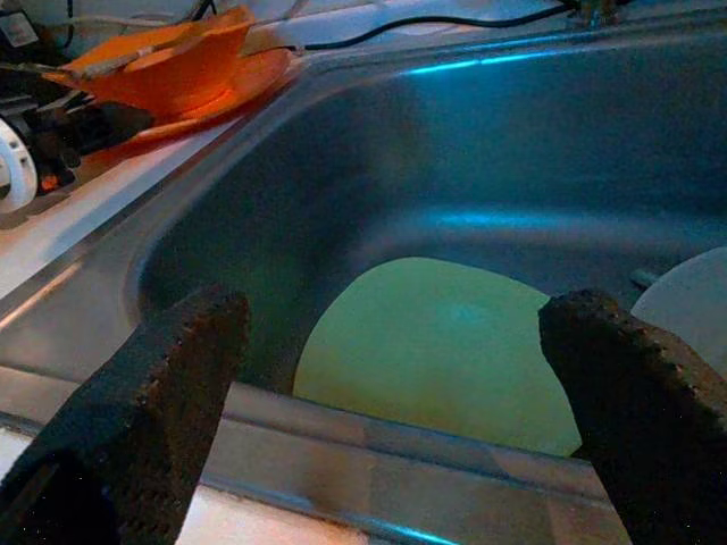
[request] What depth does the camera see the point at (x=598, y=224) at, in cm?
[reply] 39.7 centimeters.
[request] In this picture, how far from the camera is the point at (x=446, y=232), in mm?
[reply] 437 millimeters.
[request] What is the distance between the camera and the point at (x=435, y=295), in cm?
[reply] 37.9 centimeters.
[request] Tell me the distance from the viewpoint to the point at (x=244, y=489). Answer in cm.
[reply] 11.6 centimeters.
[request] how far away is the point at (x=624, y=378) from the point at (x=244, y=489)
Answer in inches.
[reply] 3.7 inches.
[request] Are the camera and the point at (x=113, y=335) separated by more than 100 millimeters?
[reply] Yes.
